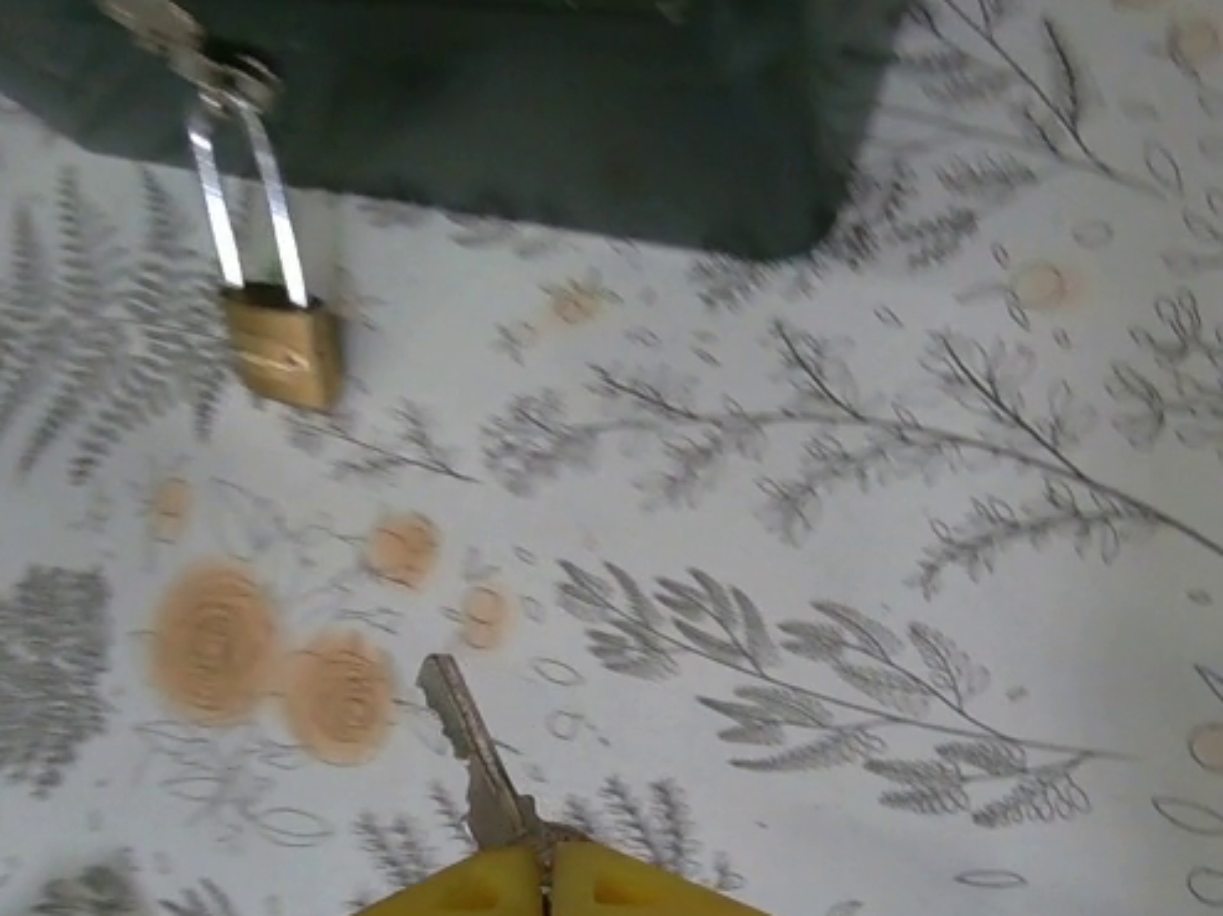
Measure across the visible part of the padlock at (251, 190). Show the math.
Physical size ~ 7.6 cm
Endpoints: (222, 64), (301, 405)
Size in the image = sqrt((301 - 222)**2 + (405 - 64)**2) = 350 px
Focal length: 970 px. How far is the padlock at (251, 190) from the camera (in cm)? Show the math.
Distance = focal length * physical size / size in the image = 970 * 7.6 / 350 = 21.1 cm
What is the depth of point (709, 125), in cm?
16.0
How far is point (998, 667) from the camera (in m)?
0.176
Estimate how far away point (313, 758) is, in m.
0.226
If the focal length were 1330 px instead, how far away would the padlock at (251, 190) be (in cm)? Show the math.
Distance = focal length * physical size / size in the image = 1330 * 7.6 / 350 = 28.9 cm
